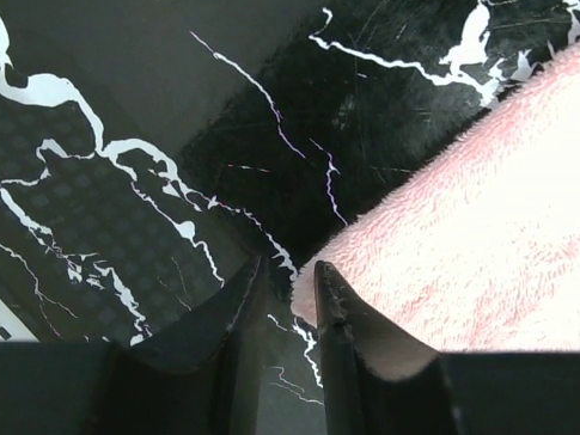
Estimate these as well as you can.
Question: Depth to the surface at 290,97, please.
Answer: It's roughly 15.0 cm from the lens.

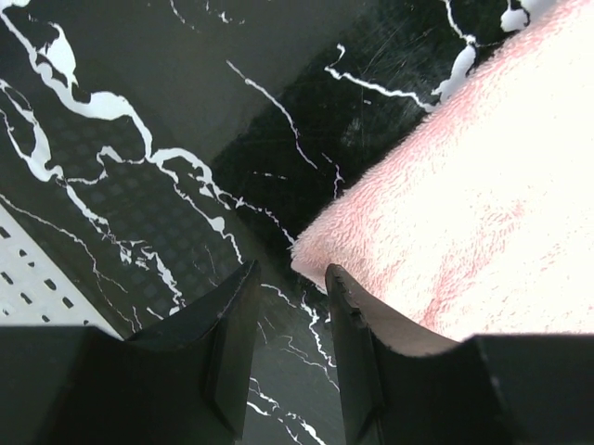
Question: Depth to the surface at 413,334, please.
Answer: It's roughly 7.6 cm from the lens.

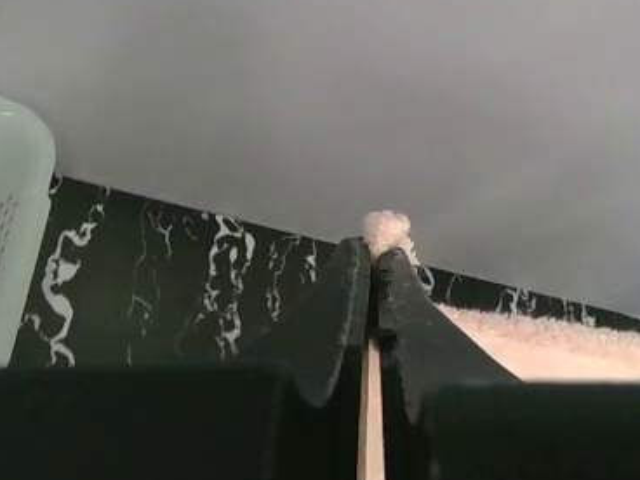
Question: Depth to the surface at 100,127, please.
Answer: It's roughly 50.0 cm from the lens.

